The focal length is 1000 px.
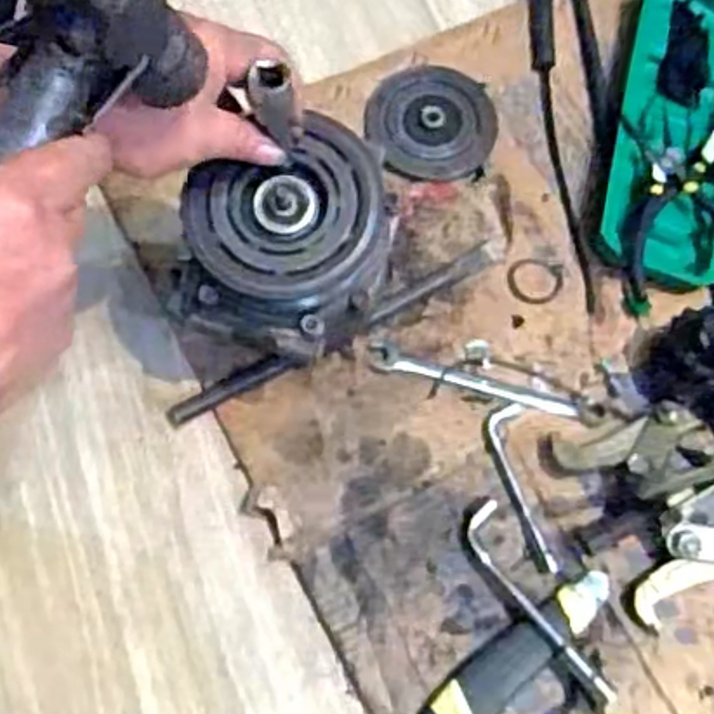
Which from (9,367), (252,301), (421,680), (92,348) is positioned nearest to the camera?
(9,367)

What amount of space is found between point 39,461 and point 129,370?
0.087 metres

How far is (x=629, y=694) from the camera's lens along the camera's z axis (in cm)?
65.7

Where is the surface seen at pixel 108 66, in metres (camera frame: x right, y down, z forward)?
(-0.095, -0.111, 0.377)

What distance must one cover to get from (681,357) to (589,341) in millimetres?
84

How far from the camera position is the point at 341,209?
558 millimetres

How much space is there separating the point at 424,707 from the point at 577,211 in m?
0.397

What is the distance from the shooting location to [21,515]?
682mm

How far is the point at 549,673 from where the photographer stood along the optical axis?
2.198ft

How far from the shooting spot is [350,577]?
67.5 centimetres

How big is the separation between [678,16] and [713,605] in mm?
504

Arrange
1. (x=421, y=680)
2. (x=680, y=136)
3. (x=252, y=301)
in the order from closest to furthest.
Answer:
1. (x=252, y=301)
2. (x=421, y=680)
3. (x=680, y=136)

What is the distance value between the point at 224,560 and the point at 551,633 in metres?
0.219

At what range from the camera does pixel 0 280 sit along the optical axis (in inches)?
13.03

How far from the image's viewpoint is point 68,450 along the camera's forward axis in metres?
0.704

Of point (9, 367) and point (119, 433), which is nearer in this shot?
point (9, 367)

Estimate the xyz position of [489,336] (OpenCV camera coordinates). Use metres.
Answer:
(0.099, -0.016, 0.751)

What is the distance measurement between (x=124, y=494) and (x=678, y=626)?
38.2cm

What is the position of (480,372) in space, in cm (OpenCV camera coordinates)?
(9.1, 1.1, 73.6)

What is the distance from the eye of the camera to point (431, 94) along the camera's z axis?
81.9cm

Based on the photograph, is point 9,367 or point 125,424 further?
point 125,424

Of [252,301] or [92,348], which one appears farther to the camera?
[92,348]

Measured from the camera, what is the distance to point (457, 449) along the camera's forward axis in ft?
2.335
